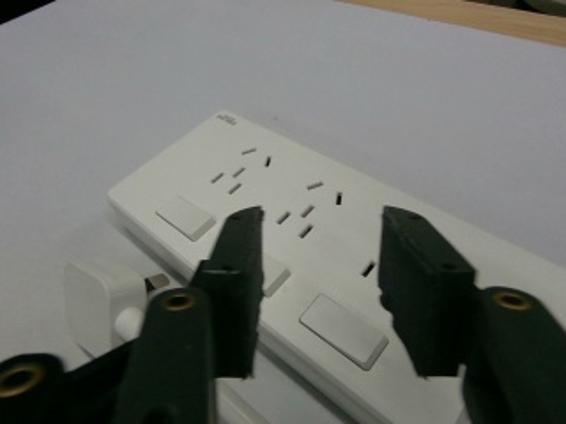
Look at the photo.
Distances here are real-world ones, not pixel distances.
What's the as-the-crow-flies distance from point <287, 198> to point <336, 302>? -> That's roughly 5.6 cm.
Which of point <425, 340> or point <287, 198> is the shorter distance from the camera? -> The closer one is point <425, 340>.
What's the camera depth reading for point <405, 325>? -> Close to 8.3 cm.
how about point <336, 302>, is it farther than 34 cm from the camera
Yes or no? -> no
